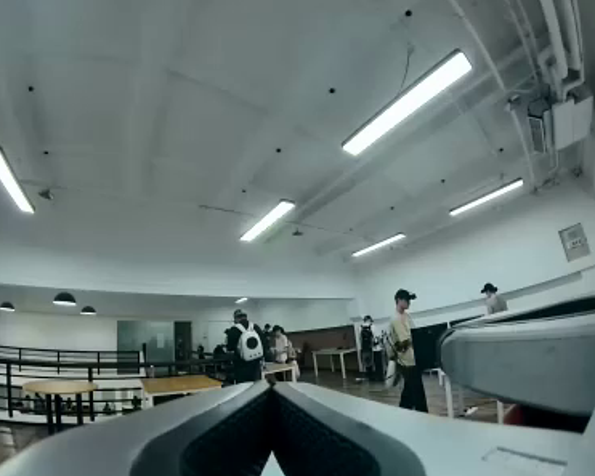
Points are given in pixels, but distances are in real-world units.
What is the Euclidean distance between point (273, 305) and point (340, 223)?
4.6 meters
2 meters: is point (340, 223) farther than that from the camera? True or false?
true
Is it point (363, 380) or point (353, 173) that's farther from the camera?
point (363, 380)
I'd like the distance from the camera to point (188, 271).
4.1 meters
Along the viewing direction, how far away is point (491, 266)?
4.1 meters
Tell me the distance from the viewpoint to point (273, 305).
8.2 meters
